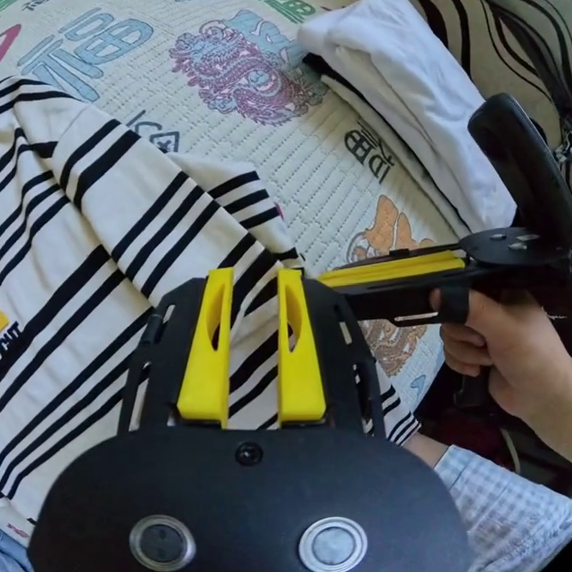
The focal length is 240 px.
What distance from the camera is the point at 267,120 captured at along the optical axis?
179 millimetres

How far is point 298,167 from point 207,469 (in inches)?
8.27

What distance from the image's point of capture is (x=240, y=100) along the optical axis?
6.63 inches

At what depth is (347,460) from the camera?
49mm

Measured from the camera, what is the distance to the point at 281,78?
0.607ft

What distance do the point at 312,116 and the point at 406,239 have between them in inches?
6.43

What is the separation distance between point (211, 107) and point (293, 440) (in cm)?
22.0

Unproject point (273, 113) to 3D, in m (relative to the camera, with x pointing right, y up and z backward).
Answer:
(-0.007, 0.153, -0.181)

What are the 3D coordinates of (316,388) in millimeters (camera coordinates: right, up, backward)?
(10, -31, -71)

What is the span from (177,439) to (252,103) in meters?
0.234

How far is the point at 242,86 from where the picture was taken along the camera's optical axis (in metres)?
0.168

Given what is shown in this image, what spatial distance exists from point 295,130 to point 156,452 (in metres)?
0.236

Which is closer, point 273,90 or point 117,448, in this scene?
point 117,448

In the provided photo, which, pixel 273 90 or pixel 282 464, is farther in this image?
pixel 273 90

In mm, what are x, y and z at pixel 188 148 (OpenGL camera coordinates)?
(-71, 102, -151)

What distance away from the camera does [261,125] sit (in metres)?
0.176

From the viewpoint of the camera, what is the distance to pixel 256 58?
173 mm

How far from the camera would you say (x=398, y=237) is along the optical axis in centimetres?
24.5

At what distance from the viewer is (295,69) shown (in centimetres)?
19.2

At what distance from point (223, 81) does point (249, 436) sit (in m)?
0.246
